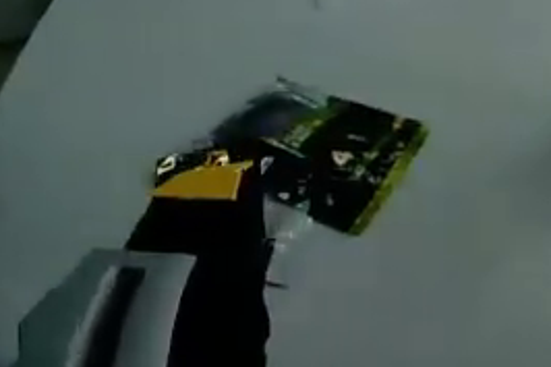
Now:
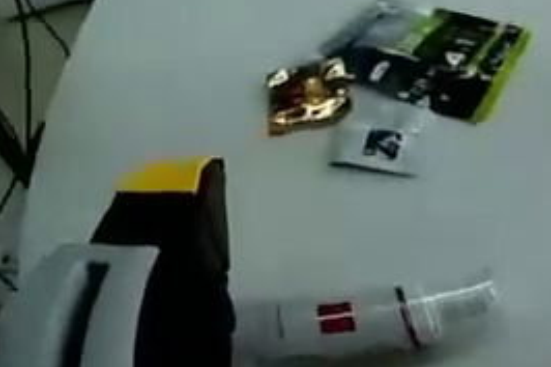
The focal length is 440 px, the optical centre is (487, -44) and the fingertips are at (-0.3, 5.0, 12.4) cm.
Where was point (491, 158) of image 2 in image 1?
[368, 273]
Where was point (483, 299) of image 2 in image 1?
out of view
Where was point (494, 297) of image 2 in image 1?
out of view
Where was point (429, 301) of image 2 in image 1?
out of view
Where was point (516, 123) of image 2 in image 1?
[402, 232]
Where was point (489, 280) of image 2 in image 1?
out of view
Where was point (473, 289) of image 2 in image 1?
out of view
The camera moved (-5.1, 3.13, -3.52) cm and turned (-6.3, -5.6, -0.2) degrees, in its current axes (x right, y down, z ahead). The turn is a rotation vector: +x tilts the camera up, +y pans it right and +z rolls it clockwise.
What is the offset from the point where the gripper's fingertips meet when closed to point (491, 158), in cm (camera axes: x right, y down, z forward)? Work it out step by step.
In image 1: (368, 273)
Lens distortion: too large to triangulate
Depth by eye ≈ 25.2 cm
Right of the camera ≈ 0.3 cm
Down from the camera ≈ 12.5 cm
From the fingertips = (right, down, depth) - fingertips = (0.3, 12.5, 25.2) - (-0.3, 5.0, 12.4) = (0.6, 7.5, 12.8) cm
Between the fingers? no
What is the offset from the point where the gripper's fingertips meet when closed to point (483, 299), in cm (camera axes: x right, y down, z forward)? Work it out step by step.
In image 1: out of view, so can't triangulate
Depth by eye ≈ 15.6 cm
Right of the camera ≈ -0.2 cm
Down from the camera ≈ 15.7 cm
From the fingertips = (right, down, depth) - fingertips = (-0.2, 15.7, 15.6) - (-0.3, 5.0, 12.4) = (0.1, 10.7, 3.2) cm
Between the fingers? no
